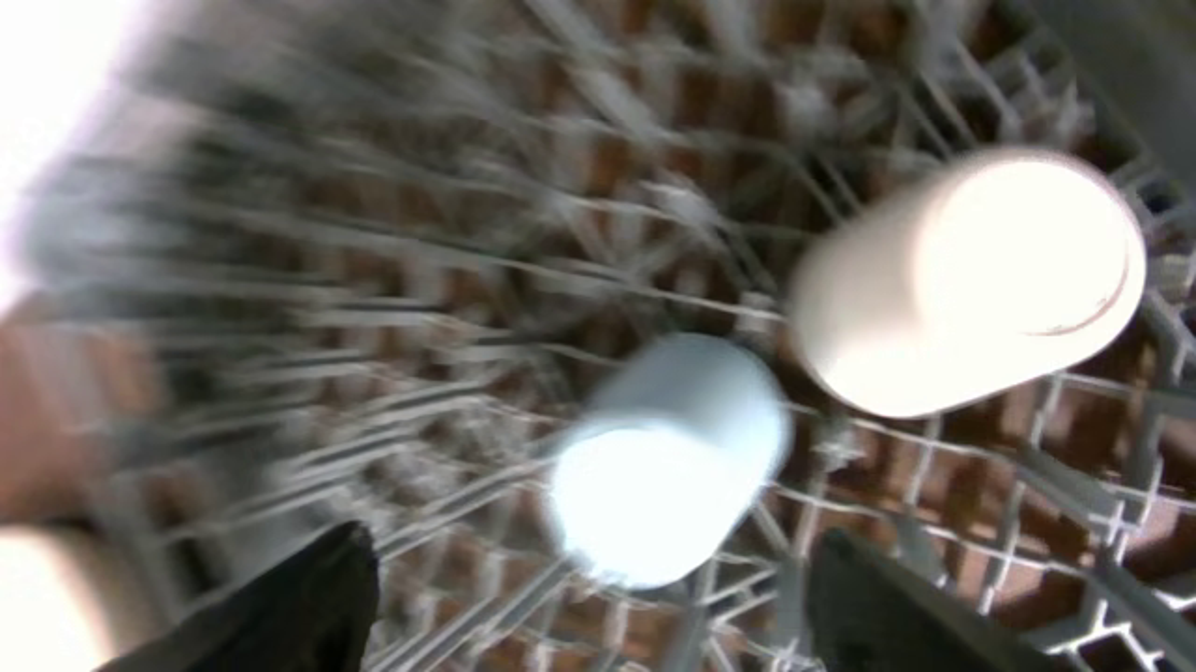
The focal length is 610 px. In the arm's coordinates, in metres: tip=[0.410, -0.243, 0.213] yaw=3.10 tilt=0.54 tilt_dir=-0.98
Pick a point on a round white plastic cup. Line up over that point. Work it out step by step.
Round white plastic cup: at (675, 448)
Going straight down, the gripper lands at: (695, 454)
Error right in the image ≈ -0.005 m
Error up in the image ≈ 0.002 m
Image right, in the arm's axes = (cos(yaw), sin(yaw)) = (cos(3.10), sin(3.10)) = (-0.999, 0.042)
Image up, in the arm's axes = (-sin(yaw), cos(yaw)) = (-0.042, -0.999)
Move = error right × image right + error up × image up = -0.005 × (-0.999, 0.042) + 0.002 × (-0.042, -0.999) = (0.005, -0.002) m
New position = tip + move = (0.410, -0.243) + (0.005, -0.002) = (0.415, -0.245) m
Length of the move = √(0.005² + (-0.002)²) = 0.005 m
Lined up before the move (within 0.02 m)? 0.005 < 0.02, so yes
